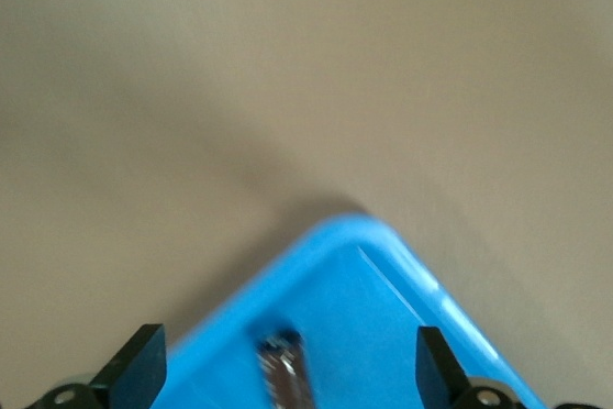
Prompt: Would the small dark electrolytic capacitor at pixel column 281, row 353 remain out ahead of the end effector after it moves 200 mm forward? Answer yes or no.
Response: No

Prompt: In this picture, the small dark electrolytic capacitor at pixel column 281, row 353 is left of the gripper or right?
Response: Left

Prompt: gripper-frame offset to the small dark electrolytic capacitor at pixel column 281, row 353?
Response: Left: 11 mm, down: 42 mm, forward: 83 mm

